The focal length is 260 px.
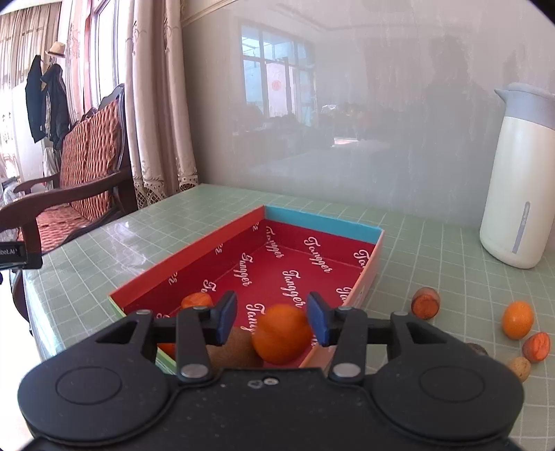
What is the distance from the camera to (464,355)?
0.174 feet

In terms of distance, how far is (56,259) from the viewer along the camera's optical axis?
0.353m

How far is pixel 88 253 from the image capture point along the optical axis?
0.372 m

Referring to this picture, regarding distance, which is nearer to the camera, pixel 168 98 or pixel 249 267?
pixel 249 267

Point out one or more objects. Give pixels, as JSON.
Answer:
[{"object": "loose orange", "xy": [518, 318]}]

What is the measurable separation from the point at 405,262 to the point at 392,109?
11.24 inches

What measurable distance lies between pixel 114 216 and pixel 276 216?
0.722 metres

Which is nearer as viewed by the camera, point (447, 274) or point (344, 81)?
point (447, 274)

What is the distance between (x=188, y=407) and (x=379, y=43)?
0.546m

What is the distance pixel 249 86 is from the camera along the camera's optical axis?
55.2cm

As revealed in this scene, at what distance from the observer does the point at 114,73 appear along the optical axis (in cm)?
107.8

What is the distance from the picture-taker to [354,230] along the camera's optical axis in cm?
29.0

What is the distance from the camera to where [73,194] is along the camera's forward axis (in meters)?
0.595

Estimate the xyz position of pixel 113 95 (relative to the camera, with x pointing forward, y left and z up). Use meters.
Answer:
(0.823, 0.676, 0.597)

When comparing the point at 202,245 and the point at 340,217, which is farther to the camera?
the point at 340,217

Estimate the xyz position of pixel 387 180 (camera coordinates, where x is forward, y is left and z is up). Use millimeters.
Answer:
(461, -223, 108)

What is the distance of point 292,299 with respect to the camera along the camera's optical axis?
263 millimetres

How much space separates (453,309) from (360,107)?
1.283ft
